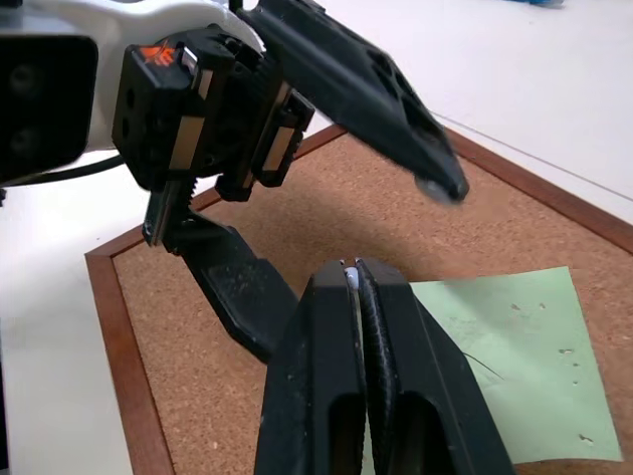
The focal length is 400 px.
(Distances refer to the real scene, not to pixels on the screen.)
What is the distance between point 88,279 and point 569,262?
12.87 inches

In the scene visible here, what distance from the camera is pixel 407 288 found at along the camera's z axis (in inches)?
3.06

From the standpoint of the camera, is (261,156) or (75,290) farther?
(75,290)

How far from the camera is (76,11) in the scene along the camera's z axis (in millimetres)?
104

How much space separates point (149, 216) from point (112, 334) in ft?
0.439

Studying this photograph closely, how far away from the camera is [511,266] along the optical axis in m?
0.224

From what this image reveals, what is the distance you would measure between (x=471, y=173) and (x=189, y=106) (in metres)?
0.225

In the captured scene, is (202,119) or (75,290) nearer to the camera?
(202,119)

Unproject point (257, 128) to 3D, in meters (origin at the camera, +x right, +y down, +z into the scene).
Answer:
(-0.020, -0.037, 0.134)

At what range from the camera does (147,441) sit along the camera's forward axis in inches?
7.78

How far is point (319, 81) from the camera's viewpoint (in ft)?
0.374

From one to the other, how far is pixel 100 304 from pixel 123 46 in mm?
201

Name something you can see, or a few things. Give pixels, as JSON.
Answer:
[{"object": "pushpin", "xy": [349, 267]}, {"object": "green note", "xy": [507, 357]}]

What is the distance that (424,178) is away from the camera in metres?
0.103

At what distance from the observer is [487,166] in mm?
280

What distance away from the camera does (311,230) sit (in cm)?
27.3

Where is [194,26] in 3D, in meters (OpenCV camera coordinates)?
(-0.039, -0.067, 0.123)
